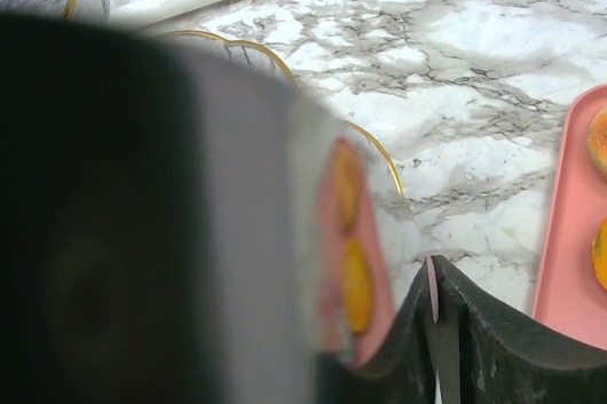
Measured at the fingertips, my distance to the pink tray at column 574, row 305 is 18 centimeters.
